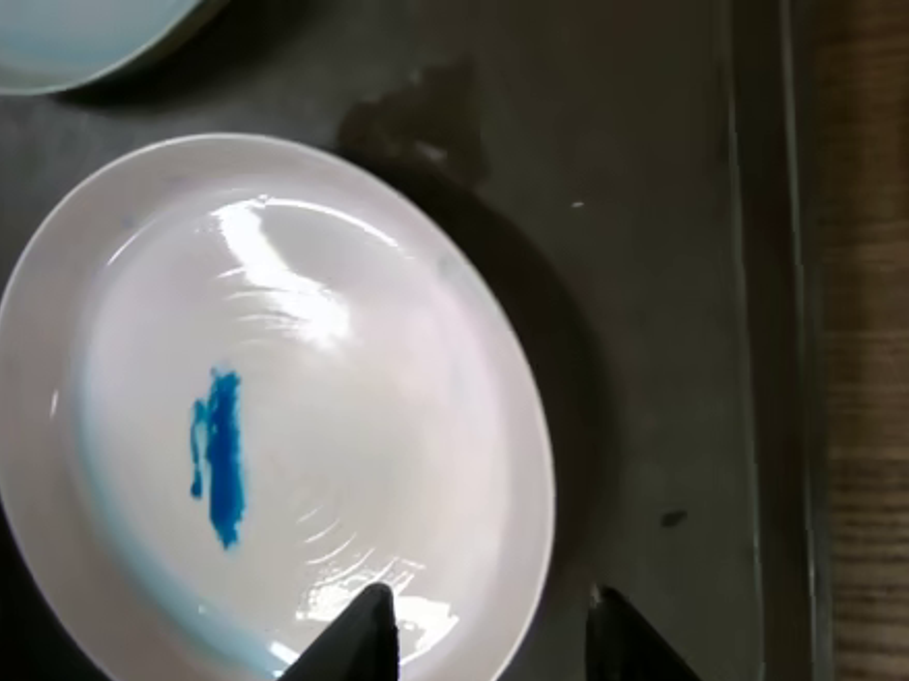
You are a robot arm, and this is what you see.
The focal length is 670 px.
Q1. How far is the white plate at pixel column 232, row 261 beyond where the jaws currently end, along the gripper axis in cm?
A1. 12.3 centimetres

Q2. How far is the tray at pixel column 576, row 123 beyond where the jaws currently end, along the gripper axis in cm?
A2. 10.7 centimetres

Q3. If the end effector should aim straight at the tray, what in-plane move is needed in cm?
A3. right by 2.1 centimetres / up by 5.8 centimetres

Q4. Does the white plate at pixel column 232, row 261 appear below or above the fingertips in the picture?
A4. above

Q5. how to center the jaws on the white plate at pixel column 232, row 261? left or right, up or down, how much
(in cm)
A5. left by 7.8 centimetres / up by 1.8 centimetres

